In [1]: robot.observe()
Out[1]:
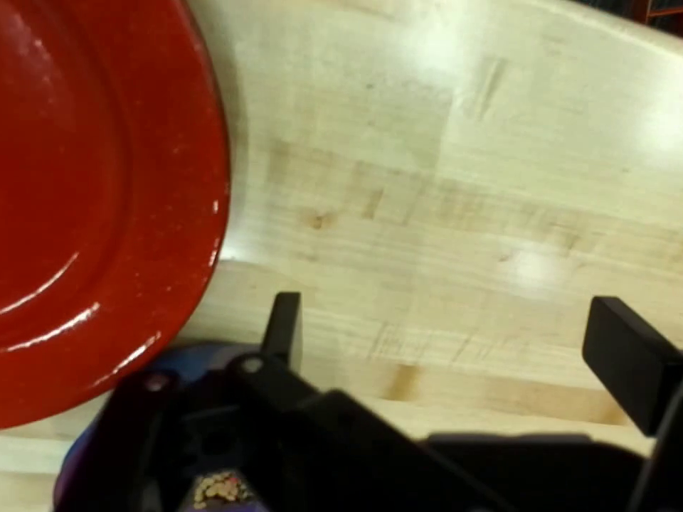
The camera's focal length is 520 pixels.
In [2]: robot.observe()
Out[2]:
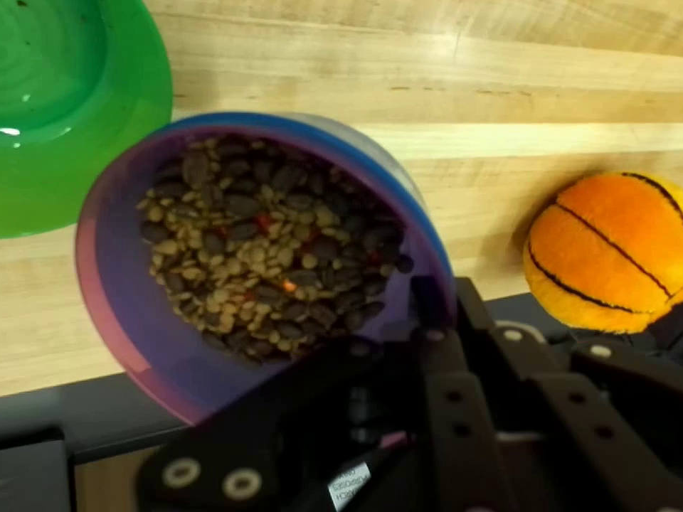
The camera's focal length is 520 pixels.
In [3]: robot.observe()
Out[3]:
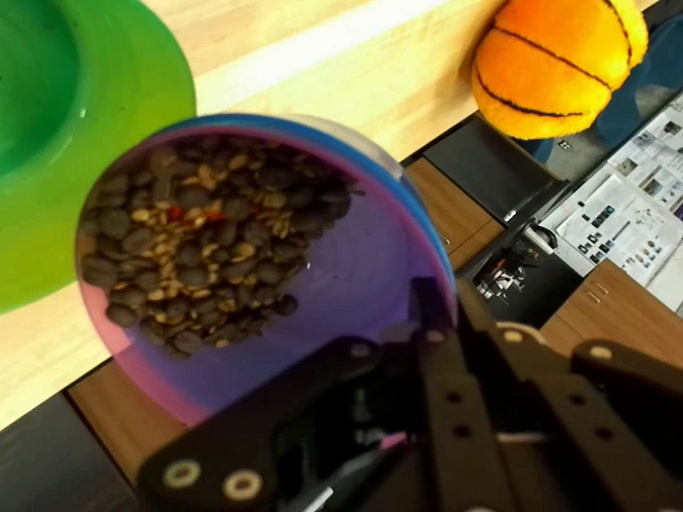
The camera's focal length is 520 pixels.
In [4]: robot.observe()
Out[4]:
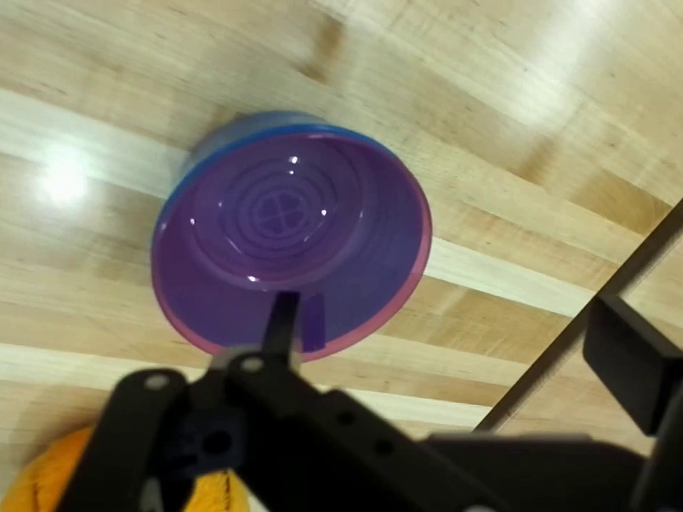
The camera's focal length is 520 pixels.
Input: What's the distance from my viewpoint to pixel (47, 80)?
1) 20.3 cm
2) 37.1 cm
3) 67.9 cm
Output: 1)
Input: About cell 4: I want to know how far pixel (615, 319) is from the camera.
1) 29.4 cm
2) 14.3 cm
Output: 2)
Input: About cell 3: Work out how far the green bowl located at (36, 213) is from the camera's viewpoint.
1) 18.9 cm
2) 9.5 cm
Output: 1)
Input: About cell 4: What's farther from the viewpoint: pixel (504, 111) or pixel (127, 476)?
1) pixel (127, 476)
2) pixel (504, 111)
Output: 2)
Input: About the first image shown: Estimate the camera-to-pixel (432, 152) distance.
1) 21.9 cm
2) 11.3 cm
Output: 1)
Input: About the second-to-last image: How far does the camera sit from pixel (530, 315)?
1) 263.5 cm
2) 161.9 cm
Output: 1)
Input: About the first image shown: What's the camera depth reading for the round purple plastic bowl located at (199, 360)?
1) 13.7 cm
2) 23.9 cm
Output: 2)
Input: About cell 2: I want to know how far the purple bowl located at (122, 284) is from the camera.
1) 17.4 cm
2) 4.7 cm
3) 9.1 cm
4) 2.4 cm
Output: 1)
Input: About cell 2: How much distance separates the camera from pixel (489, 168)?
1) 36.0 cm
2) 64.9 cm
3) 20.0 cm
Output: 1)
